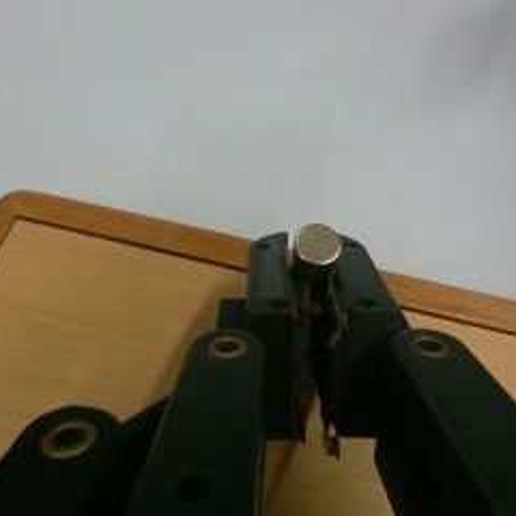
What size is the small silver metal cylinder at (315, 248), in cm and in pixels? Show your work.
True size ≈ 1.1 cm
Endpoints: (301, 278), (326, 228)
Size in pixels = sqrt((326 - 301)^2 + (278 - 228)^2) = 56 px
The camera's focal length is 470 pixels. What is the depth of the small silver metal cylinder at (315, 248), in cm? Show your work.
Distance from the camera = focal length * true size / size in pixels = 470 * 1.1 / 56 = 9.2 cm
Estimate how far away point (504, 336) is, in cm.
14.3
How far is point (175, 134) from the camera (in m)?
0.184
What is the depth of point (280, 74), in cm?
20.5
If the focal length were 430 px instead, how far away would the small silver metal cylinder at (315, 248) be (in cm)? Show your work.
Distance from the camera = focal length * true size / size in pixels = 430 * 1.1 / 56 = 8.4 cm
